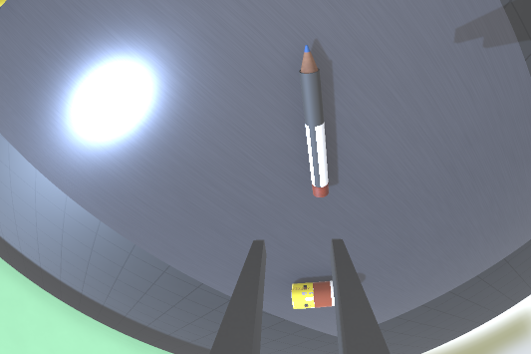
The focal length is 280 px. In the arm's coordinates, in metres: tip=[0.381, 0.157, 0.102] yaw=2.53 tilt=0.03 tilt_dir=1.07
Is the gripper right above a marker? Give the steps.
Marker: at (314, 123)
Spot straight below the gripper: (295, 98)
Offset right in the picture ≈ 0.013 m
Offset up in the picture ≈ -0.013 m
Picture right, in the arm's axes = (cos(yaw), sin(yaw)) = (cos(2.53), sin(2.53)) = (-0.819, 0.574)
Picture up, in the arm's axes = (-sin(yaw), cos(yaw)) = (-0.574, -0.819)
Move = offset right × picture right + offset up × picture up = 0.013 × (-0.819, 0.574) + (-0.013) × (-0.574, -0.819) = (-0.003, 0.018) m
New position = tip + move = (0.381, 0.157) + (-0.003, 0.018) = (0.378, 0.175) m
Length of the move = √((-0.003)² + 0.018²) = 0.018 m
Lined up (within 0.02 m)? 0.018 < 0.02, so yes
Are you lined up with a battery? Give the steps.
Battery: at (313, 294)
Spot straight below the gripper: (295, 98)
Offset right in the picture ≈ 0.017 m
Offset up in the picture ≈ -0.233 m
Picture right, in the arm's axes = (cos(yaw), sin(yaw)) = (cos(2.53), sin(2.53)) = (-0.819, 0.574)
Picture up, in the arm's axes = (-sin(yaw), cos(yaw)) = (-0.574, -0.819)
Move = offset right × picture right + offset up × picture up = 0.017 × (-0.819, 0.574) + (-0.233) × (-0.574, -0.819) = (0.120, 0.201) m
New position = tip + move = (0.381, 0.157) + (0.120, 0.201) = (0.501, 0.358) m
Length of the move = √(0.120² + 0.201²) = 0.234 m
Lined up (within 0.02 m)? 0.234 ≥ 0.02, so no
